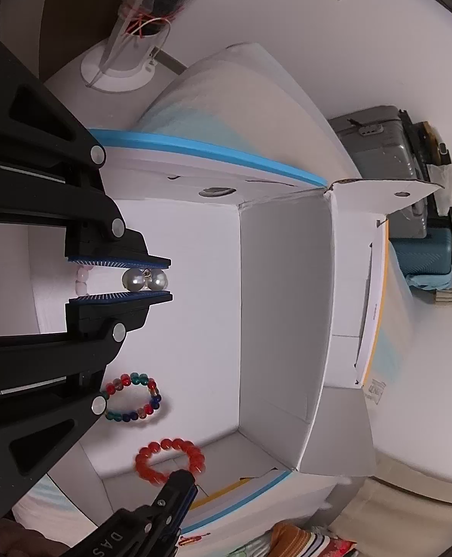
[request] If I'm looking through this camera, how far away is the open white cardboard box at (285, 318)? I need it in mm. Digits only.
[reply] 229
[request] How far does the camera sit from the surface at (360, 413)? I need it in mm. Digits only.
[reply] 321
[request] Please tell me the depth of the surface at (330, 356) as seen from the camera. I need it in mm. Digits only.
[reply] 411
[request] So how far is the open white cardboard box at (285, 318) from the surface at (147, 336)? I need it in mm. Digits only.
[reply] 138
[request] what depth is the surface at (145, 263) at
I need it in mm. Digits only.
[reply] 96
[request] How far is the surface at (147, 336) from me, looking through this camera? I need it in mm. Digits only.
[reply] 218
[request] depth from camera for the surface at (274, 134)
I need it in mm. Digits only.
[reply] 289
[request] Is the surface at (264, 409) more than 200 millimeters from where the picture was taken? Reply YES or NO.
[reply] YES
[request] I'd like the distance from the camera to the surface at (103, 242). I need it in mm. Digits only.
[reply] 71
